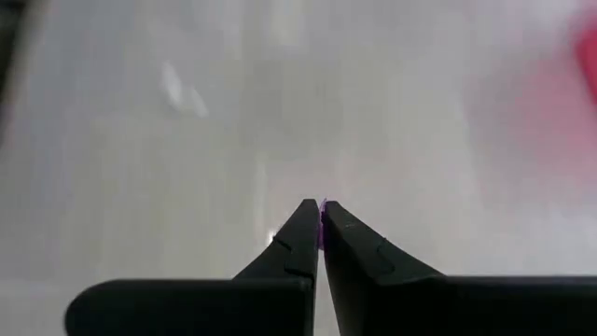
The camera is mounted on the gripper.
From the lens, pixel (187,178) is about 0.229 meters away.
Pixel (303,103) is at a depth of 0.246 meters.
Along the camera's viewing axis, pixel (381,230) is 0.209 meters out.
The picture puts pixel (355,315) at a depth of 0.070 meters.
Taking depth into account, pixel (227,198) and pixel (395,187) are 0.122 meters apart.
